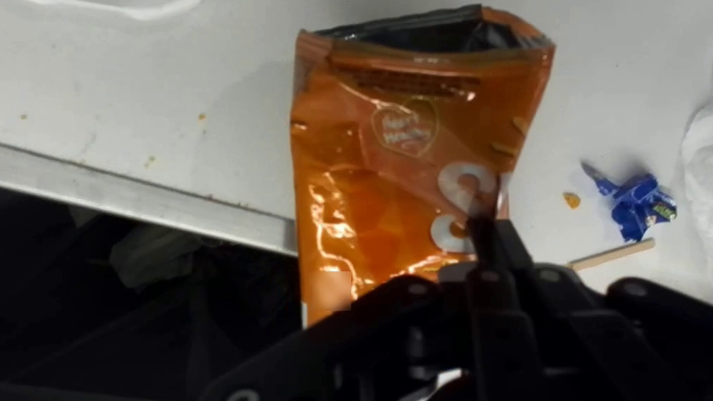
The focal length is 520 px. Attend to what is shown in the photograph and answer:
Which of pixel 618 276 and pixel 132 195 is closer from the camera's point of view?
pixel 132 195

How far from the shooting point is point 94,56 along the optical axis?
0.742ft

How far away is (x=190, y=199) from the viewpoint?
251 millimetres

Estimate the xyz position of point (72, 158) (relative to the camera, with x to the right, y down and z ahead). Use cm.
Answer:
(-12.4, -1.9, 23.6)

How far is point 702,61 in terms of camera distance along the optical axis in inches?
11.43

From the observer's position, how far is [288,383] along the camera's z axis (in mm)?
91

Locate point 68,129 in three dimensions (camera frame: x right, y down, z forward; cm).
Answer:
(-12.3, -3.1, 23.3)

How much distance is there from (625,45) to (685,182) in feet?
0.32

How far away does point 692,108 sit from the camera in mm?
298

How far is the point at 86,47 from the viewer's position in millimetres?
225

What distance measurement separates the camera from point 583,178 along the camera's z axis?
295mm

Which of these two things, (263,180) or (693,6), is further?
(693,6)

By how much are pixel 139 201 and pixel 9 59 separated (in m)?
0.07

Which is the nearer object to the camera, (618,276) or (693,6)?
(693,6)

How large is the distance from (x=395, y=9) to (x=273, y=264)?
1.514ft

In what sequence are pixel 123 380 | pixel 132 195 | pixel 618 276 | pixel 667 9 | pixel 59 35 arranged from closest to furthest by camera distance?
pixel 59 35 < pixel 132 195 < pixel 667 9 < pixel 618 276 < pixel 123 380

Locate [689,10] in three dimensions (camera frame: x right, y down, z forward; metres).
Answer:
(0.187, -0.107, 0.279)

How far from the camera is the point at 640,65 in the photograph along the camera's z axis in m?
0.28

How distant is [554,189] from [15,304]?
44.4 cm

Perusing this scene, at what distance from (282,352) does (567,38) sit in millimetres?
240

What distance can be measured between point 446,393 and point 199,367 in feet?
1.61

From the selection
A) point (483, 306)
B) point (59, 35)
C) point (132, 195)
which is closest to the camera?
point (483, 306)

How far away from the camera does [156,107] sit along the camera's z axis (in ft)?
0.78
